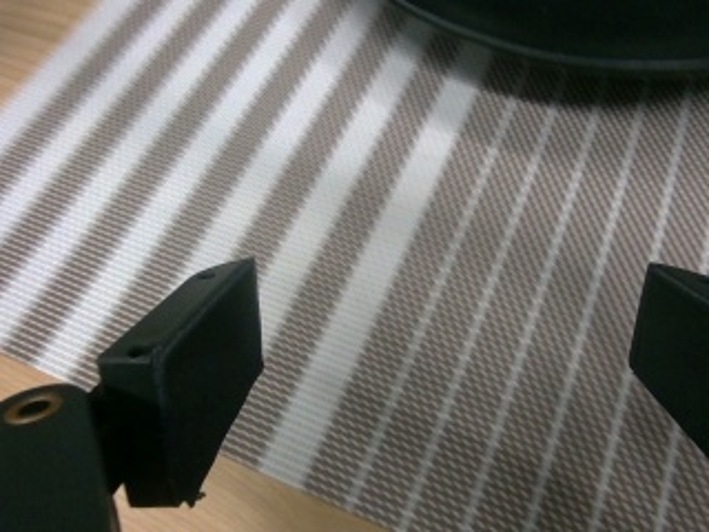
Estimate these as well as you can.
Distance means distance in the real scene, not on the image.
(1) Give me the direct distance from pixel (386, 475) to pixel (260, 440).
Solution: It comes to 0.031 m.
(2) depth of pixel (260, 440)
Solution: That's 0.118 m.
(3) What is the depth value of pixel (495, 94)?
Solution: Pixel (495, 94) sits about 0.151 m away.
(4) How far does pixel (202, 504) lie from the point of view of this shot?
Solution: Close to 0.114 m.
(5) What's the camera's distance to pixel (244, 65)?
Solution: The depth is 0.171 m.
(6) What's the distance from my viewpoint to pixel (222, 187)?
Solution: Estimated at 0.150 m.
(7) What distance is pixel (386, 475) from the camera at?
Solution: Looks like 0.111 m.
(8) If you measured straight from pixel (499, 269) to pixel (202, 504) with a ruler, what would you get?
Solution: approx 0.093 m
